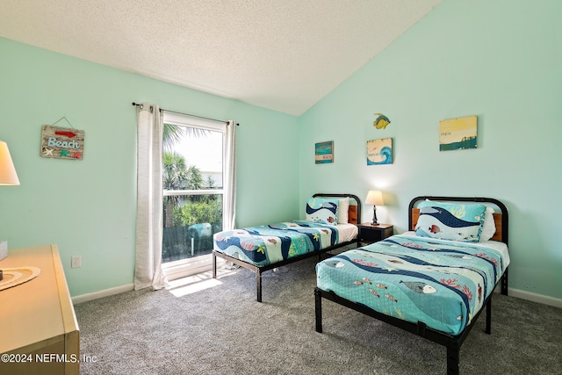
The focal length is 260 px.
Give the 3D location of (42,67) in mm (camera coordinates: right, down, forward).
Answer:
(-2185, -1102, 2396)

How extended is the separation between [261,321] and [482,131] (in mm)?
3032

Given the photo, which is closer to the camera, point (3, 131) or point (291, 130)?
point (3, 131)

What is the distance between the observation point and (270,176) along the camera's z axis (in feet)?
14.1

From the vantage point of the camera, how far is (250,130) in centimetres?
403

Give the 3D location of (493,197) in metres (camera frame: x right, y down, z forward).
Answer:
(2.29, 0.10, 2.82)

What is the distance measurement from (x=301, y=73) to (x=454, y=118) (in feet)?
6.54

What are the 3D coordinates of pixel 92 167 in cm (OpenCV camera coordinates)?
(-191, -20, 265)

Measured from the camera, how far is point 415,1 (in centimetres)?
295

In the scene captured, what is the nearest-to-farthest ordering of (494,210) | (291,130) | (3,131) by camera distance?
(3,131) < (494,210) < (291,130)

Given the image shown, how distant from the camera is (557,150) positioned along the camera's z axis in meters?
2.49

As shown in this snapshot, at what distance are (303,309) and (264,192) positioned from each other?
6.91ft

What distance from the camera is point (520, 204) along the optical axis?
2.68 metres

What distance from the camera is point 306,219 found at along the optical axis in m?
4.38

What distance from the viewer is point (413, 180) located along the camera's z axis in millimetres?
3396

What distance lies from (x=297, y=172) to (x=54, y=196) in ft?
11.1

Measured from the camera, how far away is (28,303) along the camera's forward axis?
1.00 metres

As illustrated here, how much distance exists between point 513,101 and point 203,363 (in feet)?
12.1

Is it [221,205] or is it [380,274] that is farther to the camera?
[221,205]

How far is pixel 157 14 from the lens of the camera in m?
2.33

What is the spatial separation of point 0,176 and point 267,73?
2.83 metres

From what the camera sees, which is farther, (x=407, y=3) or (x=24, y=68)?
(x=407, y=3)

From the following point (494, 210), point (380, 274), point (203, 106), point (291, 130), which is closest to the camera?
point (380, 274)
